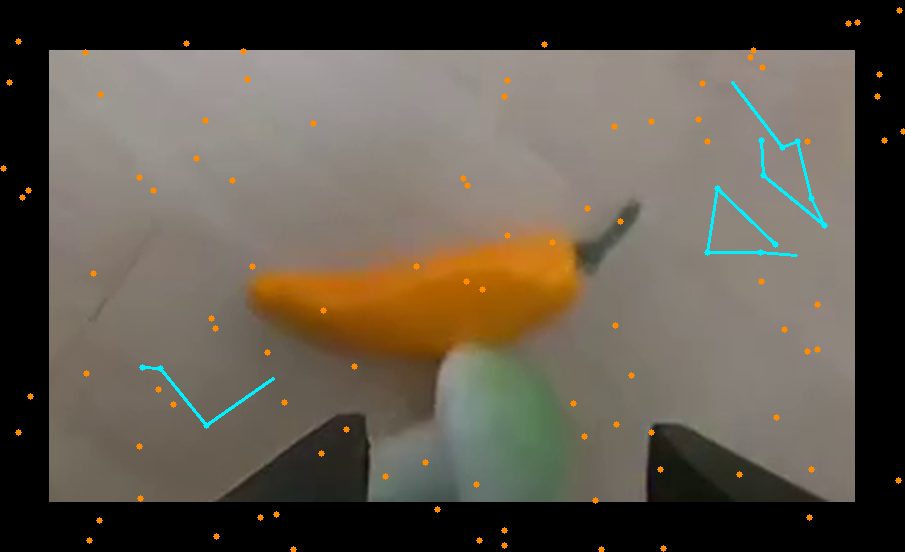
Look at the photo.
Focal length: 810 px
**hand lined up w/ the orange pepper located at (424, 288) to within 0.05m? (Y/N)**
Y.

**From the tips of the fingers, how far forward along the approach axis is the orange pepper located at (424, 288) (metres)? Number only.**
0.023

